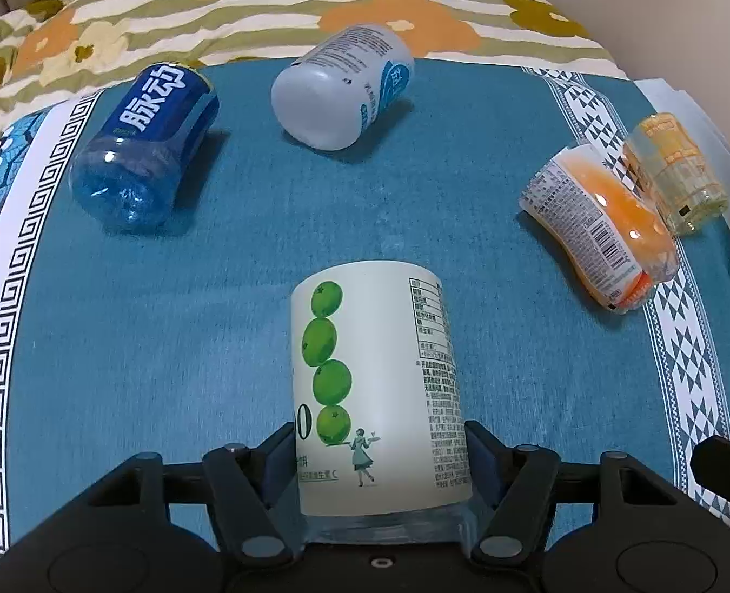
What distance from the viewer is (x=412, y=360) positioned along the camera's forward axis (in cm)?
12.3

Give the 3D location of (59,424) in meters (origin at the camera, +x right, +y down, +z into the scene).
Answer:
(-0.164, 0.062, 0.161)

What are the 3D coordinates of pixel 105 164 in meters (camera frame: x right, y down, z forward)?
(-0.127, -0.068, 0.161)

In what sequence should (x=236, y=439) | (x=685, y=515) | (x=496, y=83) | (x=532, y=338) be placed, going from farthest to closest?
(x=496, y=83) > (x=532, y=338) > (x=236, y=439) > (x=685, y=515)

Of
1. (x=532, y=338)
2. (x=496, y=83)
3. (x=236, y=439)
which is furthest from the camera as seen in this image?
(x=496, y=83)

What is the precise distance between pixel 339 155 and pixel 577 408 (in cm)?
19.7

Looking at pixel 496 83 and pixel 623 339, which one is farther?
pixel 496 83

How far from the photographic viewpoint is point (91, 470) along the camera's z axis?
0.15 metres

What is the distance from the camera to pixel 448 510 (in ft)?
0.36

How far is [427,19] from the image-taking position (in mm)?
643

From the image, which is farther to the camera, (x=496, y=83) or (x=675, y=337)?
(x=496, y=83)

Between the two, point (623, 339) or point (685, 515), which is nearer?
point (685, 515)

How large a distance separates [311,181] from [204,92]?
86 millimetres

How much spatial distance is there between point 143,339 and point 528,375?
196 mm

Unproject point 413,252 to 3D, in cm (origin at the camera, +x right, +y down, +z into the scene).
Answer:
(2.6, -2.4, 21.1)

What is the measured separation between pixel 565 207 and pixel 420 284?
104mm

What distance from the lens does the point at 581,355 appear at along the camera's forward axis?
193 millimetres

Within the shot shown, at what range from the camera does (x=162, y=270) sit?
20.0 cm

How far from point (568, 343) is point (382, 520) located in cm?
14.4

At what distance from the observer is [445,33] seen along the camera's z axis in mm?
623

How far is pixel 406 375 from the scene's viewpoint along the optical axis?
12.0cm

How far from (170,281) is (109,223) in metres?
0.06

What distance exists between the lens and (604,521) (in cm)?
5.6
